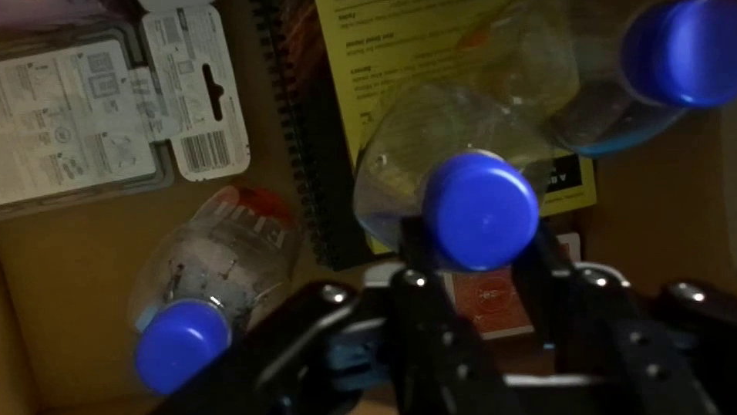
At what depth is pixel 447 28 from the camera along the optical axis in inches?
12.57

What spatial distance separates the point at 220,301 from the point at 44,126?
0.190 m

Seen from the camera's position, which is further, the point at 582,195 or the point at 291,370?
the point at 582,195

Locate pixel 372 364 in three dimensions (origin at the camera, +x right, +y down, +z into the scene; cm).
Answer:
(0.1, 3.4, 12.1)

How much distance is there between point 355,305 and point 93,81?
0.920ft

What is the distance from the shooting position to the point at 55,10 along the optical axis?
28.8 cm

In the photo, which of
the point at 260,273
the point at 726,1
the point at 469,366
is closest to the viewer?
the point at 469,366

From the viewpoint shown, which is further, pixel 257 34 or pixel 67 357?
pixel 67 357

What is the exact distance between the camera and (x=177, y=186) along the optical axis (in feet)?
1.180

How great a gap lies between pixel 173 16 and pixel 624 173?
26.4 centimetres

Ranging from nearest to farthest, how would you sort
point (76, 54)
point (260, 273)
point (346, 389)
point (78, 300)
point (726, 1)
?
point (346, 389) → point (726, 1) → point (260, 273) → point (76, 54) → point (78, 300)

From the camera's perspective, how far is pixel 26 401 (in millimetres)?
383

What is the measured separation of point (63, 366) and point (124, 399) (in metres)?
0.046

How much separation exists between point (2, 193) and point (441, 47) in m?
0.277

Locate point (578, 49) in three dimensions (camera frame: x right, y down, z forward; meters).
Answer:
(0.069, -0.052, 0.185)

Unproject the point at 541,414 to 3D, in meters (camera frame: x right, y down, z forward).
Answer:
(0.027, 0.033, 0.090)

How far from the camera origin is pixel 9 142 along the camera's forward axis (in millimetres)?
339

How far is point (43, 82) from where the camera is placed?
332 millimetres

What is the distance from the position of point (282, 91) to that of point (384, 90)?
2.71 inches

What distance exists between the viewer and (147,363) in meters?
0.200

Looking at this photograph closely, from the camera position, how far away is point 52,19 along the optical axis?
291 millimetres

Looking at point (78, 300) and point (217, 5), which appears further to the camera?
point (78, 300)

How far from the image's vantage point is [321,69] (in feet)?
1.145
